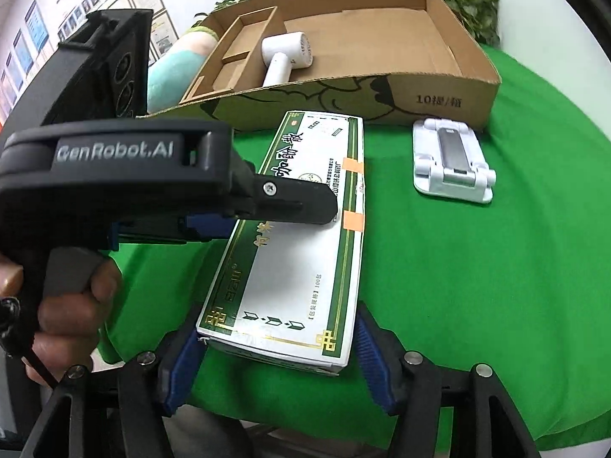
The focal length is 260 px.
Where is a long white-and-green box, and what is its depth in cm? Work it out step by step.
Position in the image: (309, 249)
Edge pixels: (237, 222), (362, 250)
Apparent size = √((362 - 237)² + (250 - 222)²) = 128 px
Real size ≈ 6.0 cm
Distance from the camera = focal length × real size / apparent size = 260 × 6.0 / 128 = 12.2 cm
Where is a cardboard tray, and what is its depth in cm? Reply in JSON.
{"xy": [406, 93], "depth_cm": 18.7}
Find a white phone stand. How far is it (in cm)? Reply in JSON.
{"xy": [453, 160], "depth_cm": 15.1}
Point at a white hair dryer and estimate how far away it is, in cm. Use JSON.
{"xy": [283, 55], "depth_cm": 28.0}
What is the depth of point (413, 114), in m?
0.208
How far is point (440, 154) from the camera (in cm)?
16.6
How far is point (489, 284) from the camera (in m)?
0.116
